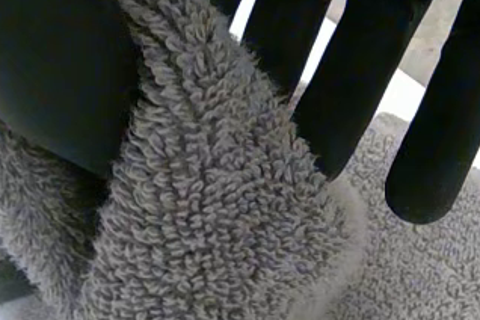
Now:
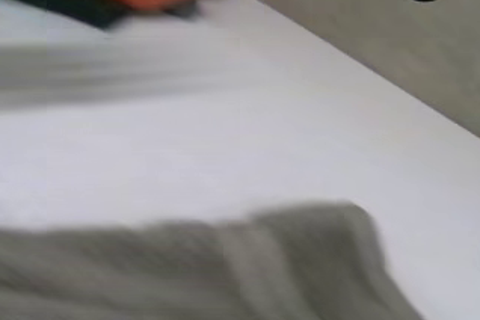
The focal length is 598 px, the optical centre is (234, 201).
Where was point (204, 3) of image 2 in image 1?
out of view
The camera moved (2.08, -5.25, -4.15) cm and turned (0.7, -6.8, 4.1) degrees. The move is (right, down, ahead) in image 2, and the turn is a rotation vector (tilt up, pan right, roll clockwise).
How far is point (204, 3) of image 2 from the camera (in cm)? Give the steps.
Match in image 1: out of view, so can't triangulate
Depth by eye ≈ 74.8 cm
